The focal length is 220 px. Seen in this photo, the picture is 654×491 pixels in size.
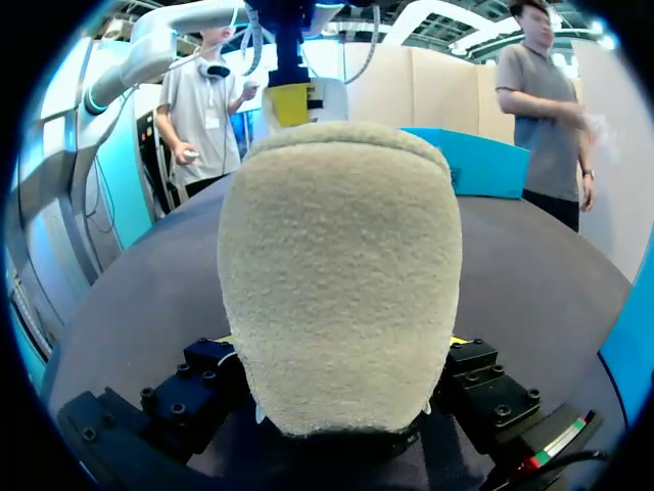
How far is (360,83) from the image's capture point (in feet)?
4.98

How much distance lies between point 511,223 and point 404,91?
194.0 centimetres

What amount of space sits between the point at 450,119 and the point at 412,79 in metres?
0.55

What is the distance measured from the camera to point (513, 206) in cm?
37.3

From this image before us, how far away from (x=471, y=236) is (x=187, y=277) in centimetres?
35.7

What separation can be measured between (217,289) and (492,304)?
25.2 centimetres

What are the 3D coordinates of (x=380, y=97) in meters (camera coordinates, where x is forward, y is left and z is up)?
(1.595, -0.360, 1.414)

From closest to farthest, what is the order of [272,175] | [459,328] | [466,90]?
1. [272,175]
2. [459,328]
3. [466,90]

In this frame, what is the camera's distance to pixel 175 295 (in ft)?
0.56

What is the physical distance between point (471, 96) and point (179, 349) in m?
2.65

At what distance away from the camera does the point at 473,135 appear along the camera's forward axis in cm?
34.0

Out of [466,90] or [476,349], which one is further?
[466,90]

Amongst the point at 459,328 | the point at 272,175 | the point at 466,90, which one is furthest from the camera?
the point at 466,90

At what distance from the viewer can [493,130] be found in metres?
1.54

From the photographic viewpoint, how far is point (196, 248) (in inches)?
10.05

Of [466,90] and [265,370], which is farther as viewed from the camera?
[466,90]

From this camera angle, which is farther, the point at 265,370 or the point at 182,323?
the point at 182,323

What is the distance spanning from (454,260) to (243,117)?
6.929 ft

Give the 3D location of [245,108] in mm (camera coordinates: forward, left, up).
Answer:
(1442, 835, 1241)

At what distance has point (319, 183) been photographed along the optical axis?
4.5 cm

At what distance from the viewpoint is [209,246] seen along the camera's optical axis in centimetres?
25.8

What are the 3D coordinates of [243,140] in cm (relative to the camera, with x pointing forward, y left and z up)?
(171.3, 93.5, 105.8)

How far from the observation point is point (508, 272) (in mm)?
183
